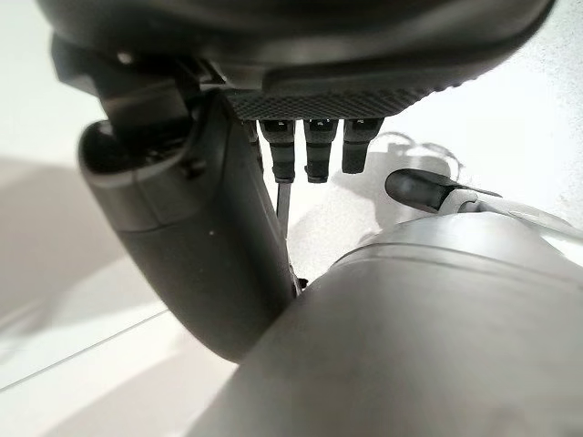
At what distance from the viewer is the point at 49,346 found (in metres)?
0.25

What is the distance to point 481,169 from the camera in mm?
524

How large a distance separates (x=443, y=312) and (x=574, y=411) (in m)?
0.03

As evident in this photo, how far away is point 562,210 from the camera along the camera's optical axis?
49.6 centimetres

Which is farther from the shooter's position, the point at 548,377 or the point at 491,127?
the point at 491,127

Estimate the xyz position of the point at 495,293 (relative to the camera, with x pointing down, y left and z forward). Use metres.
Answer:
(0.023, -0.072, 0.097)

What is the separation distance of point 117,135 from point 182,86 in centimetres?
1.6

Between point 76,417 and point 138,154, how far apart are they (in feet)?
1.20

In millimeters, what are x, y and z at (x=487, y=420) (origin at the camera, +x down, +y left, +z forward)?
(43, -44, 61)

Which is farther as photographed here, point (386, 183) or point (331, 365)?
point (386, 183)

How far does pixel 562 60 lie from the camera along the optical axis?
1.527ft

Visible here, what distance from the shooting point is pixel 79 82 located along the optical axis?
1.92 inches

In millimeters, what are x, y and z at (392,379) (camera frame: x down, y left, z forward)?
(34, -23, 61)

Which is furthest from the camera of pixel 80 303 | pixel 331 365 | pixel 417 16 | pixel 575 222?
pixel 575 222

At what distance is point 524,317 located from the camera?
89 millimetres

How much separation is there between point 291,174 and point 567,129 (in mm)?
585

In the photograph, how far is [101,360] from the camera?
0.30 metres

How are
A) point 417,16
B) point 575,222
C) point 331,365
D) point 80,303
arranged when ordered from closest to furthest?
point 417,16 < point 331,365 < point 80,303 < point 575,222

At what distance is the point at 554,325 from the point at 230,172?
0.365ft

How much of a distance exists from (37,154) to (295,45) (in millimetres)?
276

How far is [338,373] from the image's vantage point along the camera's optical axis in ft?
0.20

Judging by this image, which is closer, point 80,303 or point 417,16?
point 417,16

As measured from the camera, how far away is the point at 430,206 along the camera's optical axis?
0.50m
